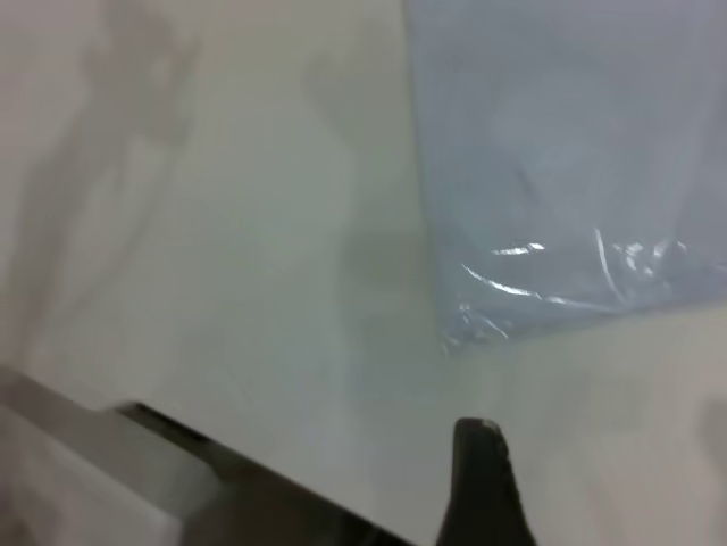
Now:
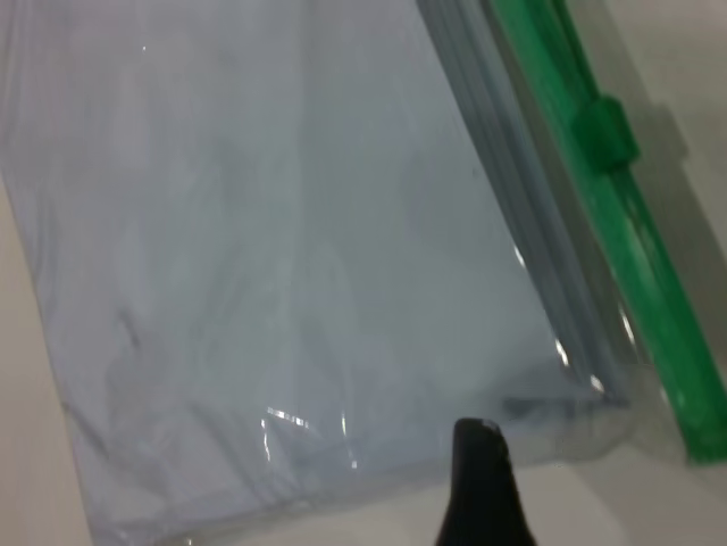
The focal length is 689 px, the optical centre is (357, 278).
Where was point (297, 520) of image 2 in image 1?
[630, 327]
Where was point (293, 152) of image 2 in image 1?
[698, 98]
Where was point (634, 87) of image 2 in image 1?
out of view
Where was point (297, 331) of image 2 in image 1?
[666, 208]
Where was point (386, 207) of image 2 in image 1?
out of view
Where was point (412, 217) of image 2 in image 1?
out of view
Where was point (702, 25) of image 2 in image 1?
out of view
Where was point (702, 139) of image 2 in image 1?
out of view
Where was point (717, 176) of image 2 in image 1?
out of view
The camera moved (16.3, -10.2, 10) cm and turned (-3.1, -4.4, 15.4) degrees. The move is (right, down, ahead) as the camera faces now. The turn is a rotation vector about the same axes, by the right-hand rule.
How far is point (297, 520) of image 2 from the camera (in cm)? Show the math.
In image 1: (630, 327)
Lens distortion: small
Corrected for the turn = (630, 327) rotated by (3.1, 4.4, -15.4) degrees = (691, 207)
Disparity in x = 691 − 297 = 394 px
Pixels from centre = 691 − 357 = 334 px
Depth = (focal length × move right − pixels from centre × move ahead) ÷ disparity = (689 × 16.3 − 334 × 10) ÷ 394 = (11230.7 − 3340) ÷ 394 = 7890.7 ÷ 394 = 20.0 cm
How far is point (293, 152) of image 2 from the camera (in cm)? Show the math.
In image 1: (698, 98)
Lens distortion: small
Corrected for the turn = (698, 98) rotated by (3.1, 4.4, -15.4) degrees = (704, -47)
Disparity in x = 704 − 293 = 411 px
Pixels from centre = 704 − 357 = 347 px
Depth = (focal length × move right − pixels from centre × move ahead) ÷ disparity = (689 × 16.3 − 347 × 10) ÷ 411 = (11230.7 − 3470) ÷ 411 = 7760.7 ÷ 411 = 18.9 cm
